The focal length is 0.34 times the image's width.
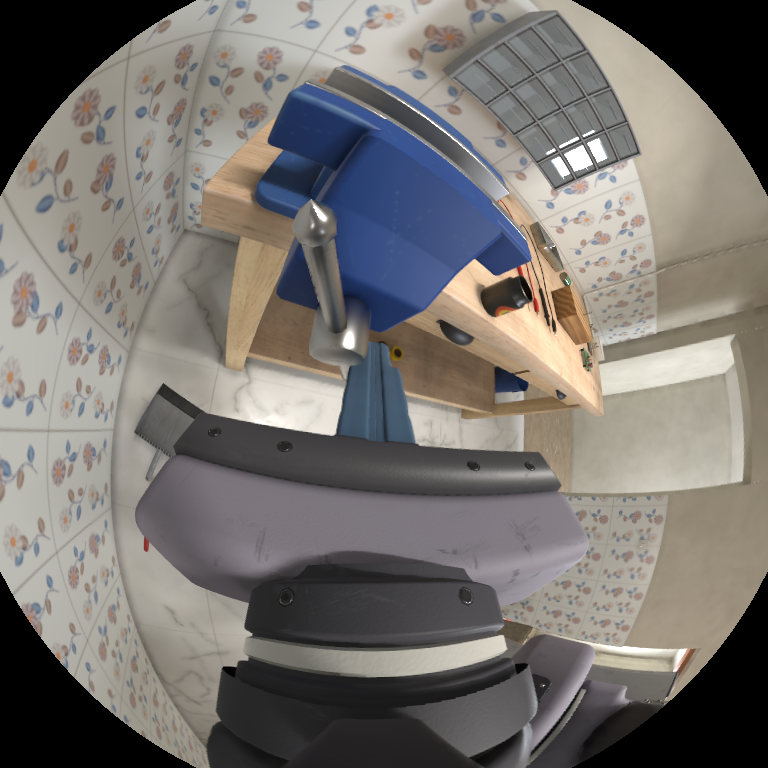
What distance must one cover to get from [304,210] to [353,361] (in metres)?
0.09

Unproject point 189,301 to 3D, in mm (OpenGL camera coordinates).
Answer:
(-786, 333, -795)

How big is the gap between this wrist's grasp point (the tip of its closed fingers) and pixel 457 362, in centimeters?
113.1

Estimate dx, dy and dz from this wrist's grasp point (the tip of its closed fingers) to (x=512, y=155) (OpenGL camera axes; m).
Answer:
(0.385, 0.645, -0.266)

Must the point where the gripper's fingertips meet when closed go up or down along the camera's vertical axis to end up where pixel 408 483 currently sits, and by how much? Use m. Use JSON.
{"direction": "down", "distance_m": 0.050}

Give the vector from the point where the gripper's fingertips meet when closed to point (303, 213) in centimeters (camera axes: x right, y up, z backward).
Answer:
(-1.0, 1.9, 15.6)

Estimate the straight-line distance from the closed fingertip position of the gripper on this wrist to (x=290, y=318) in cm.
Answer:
69.8

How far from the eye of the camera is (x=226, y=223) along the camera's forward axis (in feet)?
0.56

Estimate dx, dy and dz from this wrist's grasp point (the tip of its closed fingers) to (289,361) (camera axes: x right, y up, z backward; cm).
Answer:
(-29.3, 4.9, -57.7)

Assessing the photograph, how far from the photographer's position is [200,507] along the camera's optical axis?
1.72 inches

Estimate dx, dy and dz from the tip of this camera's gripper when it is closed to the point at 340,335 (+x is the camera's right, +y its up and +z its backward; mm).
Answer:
(-11, 0, 92)

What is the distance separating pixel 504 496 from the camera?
0.07m

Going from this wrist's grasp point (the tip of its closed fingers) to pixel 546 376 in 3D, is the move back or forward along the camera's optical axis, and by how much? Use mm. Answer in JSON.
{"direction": "forward", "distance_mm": 292}

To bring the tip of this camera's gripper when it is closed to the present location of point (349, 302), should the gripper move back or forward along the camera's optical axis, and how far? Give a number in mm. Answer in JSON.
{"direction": "back", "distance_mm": 87}

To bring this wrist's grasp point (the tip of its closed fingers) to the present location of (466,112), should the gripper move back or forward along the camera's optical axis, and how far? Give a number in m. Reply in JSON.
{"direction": "forward", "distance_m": 0.167}

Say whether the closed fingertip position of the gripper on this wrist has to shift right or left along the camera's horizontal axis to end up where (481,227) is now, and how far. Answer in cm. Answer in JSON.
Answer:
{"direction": "right", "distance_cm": 5.2}

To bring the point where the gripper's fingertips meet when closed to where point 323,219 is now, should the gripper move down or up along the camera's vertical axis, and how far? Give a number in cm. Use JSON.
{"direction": "up", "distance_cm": 1.8}

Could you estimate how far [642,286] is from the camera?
2.551 feet
